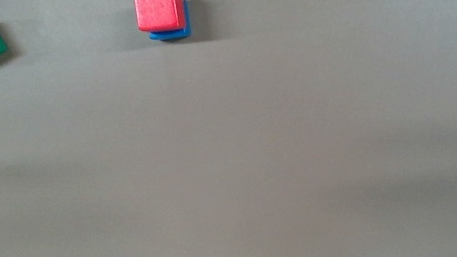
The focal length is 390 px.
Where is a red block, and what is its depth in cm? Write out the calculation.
Position in the image: (157, 1)
Edge pixels: (137, 11), (182, 4)
Span in pixels = √((182 − 137)² + (11 − 4)²) = 46 px
True span ≈ 5.5 cm
Distance from the camera = focal length × true span ÷ span in pixels = 390 × 5.5 ÷ 46 = 46.6 cm
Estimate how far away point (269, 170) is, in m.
0.588
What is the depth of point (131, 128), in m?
0.589
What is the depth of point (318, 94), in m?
0.556
